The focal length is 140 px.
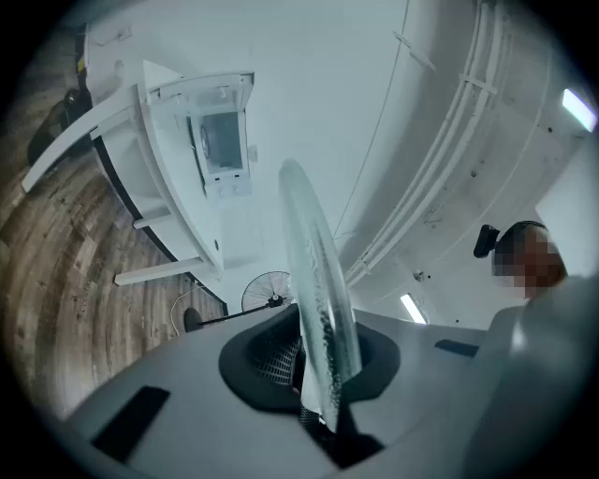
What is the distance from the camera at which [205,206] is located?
0.649 metres

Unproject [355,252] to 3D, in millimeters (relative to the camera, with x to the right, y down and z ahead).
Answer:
(1214, 329, 3048)

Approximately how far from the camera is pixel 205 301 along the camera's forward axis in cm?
176.1

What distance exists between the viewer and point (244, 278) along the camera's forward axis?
2156 mm

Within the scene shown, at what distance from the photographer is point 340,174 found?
4.294 ft

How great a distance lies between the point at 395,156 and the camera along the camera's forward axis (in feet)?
4.449

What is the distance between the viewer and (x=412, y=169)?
5.289ft

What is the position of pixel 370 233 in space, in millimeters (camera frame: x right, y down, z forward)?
(1351, -81, 2605)

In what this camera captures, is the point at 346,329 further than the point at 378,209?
No

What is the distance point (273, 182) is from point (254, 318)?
1.169 meters

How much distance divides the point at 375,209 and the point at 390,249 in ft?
2.172

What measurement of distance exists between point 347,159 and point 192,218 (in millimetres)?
1308

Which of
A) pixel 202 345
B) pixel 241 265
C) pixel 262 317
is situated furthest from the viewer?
pixel 241 265

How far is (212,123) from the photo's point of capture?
59.3cm

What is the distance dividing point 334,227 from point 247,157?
159.7 cm

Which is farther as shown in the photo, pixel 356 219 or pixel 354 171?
pixel 356 219

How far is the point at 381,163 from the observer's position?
137.4 cm
